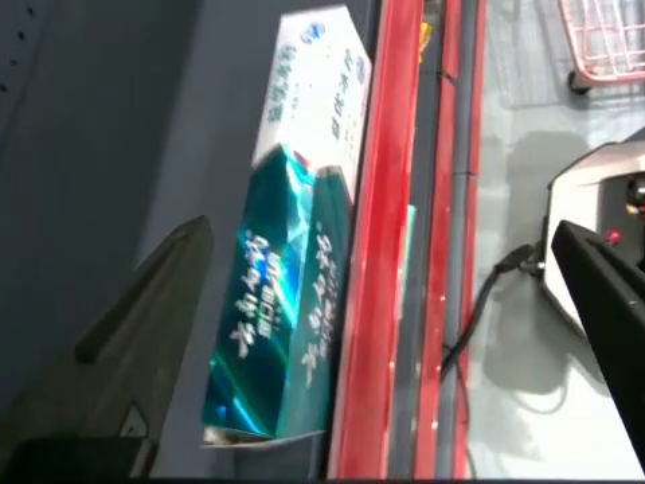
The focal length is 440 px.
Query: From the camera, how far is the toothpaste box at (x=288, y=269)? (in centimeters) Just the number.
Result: 19.2
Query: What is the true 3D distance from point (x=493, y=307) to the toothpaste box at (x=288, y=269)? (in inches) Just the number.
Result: 38.7
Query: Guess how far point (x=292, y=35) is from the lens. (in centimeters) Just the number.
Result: 22.9
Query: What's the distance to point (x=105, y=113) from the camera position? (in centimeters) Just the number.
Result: 32.7
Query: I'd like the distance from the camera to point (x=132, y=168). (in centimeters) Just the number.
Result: 30.2
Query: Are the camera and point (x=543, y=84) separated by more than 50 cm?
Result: yes
